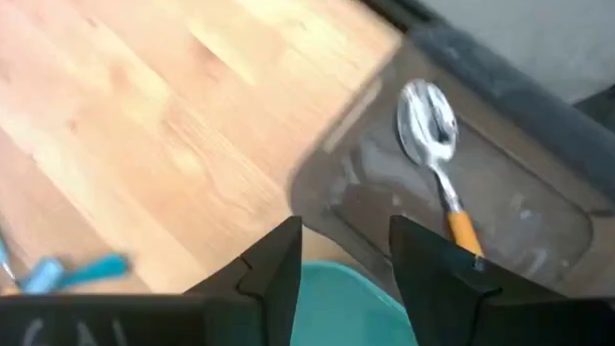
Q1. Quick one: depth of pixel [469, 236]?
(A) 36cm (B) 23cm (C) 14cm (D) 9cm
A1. (B)

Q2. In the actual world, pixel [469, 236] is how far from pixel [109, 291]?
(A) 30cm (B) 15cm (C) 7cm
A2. (A)

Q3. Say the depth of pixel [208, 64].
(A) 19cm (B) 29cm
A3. (B)

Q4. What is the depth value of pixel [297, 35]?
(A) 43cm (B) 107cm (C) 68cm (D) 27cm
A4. (D)

